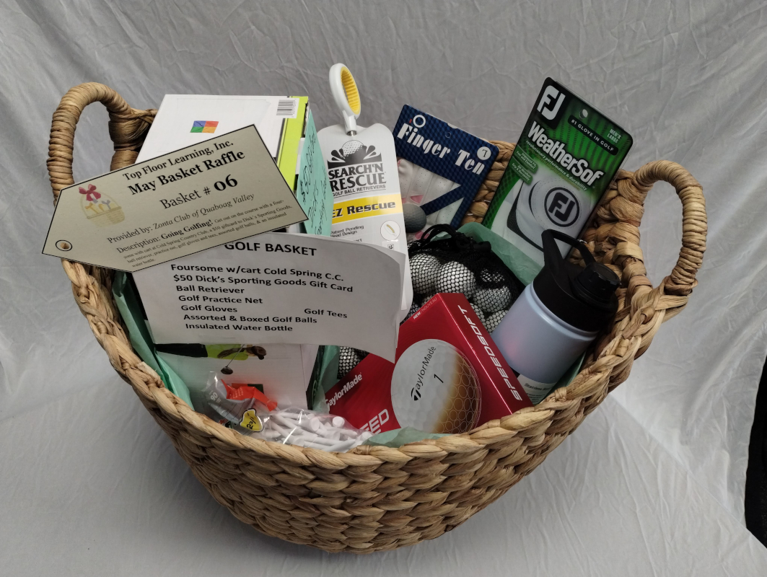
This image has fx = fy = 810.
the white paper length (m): 0.201
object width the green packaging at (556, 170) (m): 0.093
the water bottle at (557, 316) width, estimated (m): 0.071
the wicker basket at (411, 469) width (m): 0.400
